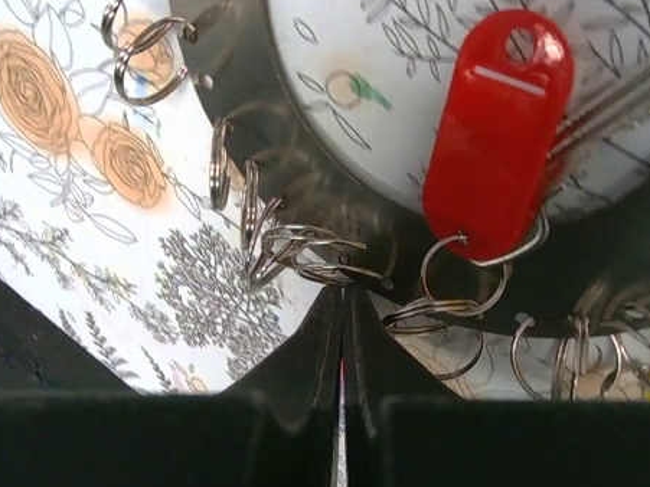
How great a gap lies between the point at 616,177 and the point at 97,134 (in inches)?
5.63

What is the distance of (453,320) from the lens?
13.6 cm

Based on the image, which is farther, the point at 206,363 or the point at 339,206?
the point at 206,363

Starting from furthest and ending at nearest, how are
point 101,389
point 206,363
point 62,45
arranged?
point 101,389 → point 206,363 → point 62,45

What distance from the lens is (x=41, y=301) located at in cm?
25.1

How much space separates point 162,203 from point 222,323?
44 millimetres

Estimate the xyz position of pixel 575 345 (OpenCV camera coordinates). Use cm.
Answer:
(5.5, 2.2, 12.2)

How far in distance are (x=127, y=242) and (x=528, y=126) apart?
5.60 inches

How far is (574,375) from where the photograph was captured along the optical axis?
0.13m

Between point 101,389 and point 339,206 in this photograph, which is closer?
point 339,206

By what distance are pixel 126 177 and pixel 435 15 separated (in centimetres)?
11.2

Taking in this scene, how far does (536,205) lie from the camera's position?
107mm

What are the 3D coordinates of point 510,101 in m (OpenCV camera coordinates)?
(0.033, -0.025, 0.097)

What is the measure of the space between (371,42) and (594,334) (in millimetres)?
77

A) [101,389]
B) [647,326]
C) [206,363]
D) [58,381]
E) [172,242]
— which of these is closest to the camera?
[647,326]

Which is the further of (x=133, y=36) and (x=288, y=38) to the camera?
(x=133, y=36)

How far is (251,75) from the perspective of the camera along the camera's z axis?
132 mm

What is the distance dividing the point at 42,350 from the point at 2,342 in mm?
37

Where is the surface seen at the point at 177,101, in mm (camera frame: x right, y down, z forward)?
(-38, -37, 149)

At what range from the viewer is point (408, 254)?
13.4 cm

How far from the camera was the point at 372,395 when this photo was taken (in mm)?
78

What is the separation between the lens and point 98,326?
235mm

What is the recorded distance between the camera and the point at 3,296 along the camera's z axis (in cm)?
27.0
